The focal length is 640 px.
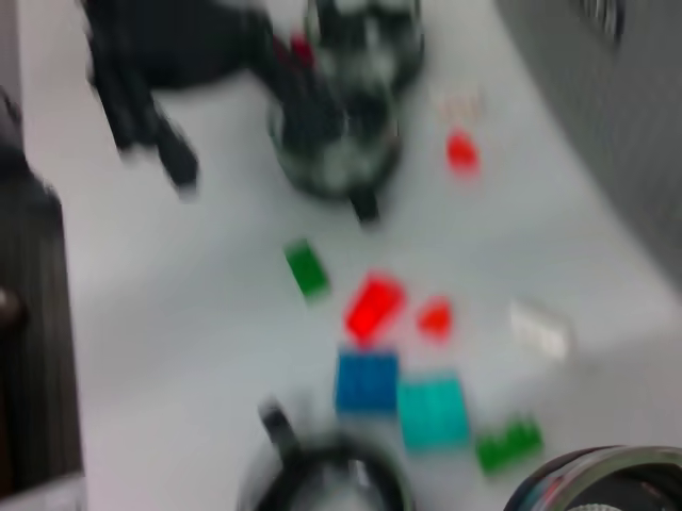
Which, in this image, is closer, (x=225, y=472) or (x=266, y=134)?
(x=225, y=472)

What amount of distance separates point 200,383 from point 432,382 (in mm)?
128

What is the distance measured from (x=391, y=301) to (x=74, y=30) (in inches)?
14.62

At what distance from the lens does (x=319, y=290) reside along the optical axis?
37.1 centimetres

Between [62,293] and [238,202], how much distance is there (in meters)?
1.106

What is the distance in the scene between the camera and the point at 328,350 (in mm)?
355

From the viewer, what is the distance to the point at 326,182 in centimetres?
37.1

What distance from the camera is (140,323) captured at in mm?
385

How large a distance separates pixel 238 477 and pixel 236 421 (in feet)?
0.096

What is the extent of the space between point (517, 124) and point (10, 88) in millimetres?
751

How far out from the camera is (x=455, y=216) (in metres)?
0.381

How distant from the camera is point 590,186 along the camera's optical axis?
37.3 cm

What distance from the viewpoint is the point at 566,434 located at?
0.312m

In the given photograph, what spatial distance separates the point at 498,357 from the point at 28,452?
114.9 cm

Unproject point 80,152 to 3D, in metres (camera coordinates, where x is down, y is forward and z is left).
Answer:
(-0.076, 0.464, 0.190)

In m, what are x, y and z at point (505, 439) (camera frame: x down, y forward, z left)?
(0.085, 0.305, -0.074)

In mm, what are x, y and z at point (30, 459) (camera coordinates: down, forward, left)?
(372, 1206, 587)

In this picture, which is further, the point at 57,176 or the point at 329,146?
the point at 57,176

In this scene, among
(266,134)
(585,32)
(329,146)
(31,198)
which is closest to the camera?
(585,32)

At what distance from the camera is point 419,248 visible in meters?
0.375

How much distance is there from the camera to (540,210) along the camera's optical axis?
0.372 m

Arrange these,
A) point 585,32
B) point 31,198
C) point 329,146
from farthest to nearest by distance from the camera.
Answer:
1. point 31,198
2. point 329,146
3. point 585,32
